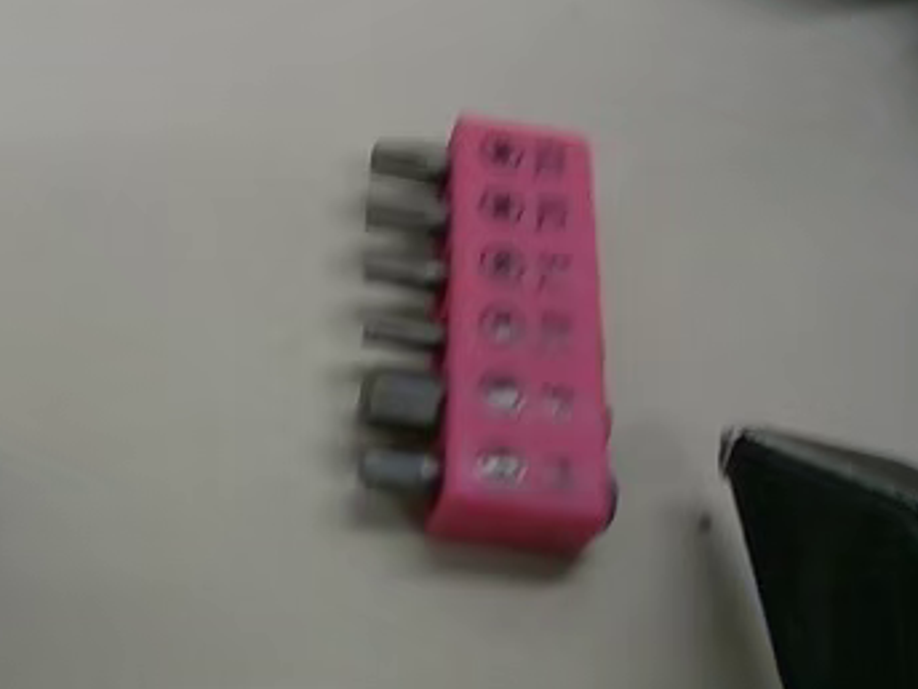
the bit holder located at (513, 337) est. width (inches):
1.1
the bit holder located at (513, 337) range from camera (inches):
4.6
